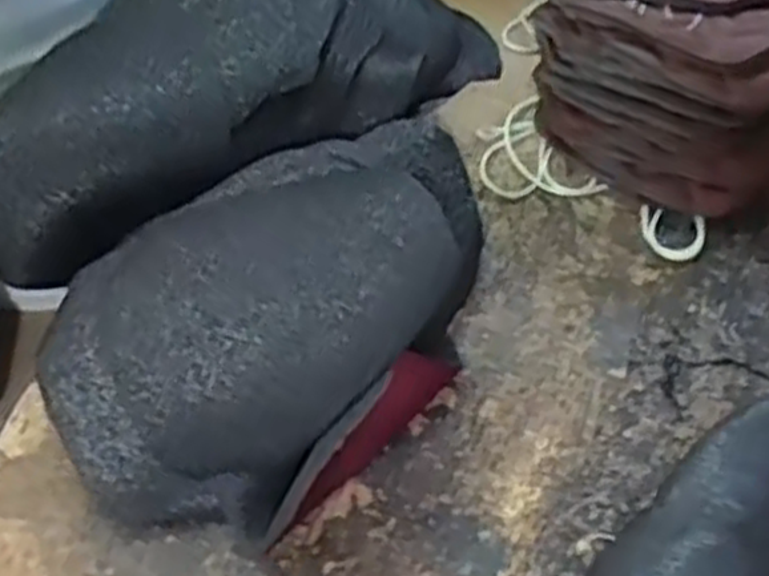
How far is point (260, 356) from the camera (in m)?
0.272
